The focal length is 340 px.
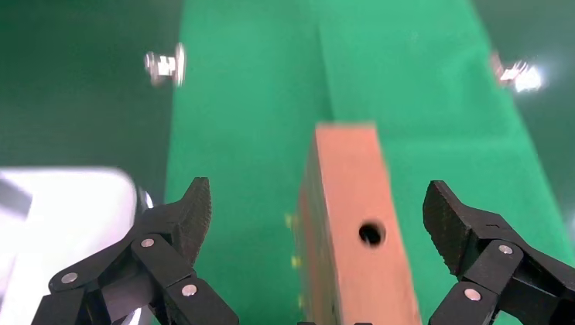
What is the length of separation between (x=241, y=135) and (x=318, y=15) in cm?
28.7

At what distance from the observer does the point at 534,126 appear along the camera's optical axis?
556mm

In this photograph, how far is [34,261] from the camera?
468mm

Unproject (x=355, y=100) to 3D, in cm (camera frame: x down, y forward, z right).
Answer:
(-10.5, 56.8, 11.5)

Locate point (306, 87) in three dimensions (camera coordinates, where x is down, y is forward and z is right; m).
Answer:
(-0.129, 0.579, 0.032)

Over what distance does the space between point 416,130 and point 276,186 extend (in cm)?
25.0

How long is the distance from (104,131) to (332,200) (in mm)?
454

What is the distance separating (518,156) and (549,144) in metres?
0.07

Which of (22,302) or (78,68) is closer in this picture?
(22,302)

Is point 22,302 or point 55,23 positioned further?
point 55,23

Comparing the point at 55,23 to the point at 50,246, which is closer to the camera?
the point at 50,246

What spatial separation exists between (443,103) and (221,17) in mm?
433

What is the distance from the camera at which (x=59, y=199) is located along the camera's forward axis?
0.51 meters

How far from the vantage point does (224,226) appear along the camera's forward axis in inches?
18.94

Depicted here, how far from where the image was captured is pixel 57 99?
0.59 m

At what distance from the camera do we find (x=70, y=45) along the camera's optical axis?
0.64 m

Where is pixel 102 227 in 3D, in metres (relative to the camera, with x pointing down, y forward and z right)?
(0.093, 0.487, -0.265)

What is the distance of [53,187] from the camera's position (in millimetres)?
516

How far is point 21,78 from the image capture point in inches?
24.00

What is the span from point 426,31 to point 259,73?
32.4 centimetres

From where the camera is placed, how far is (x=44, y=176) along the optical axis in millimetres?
524
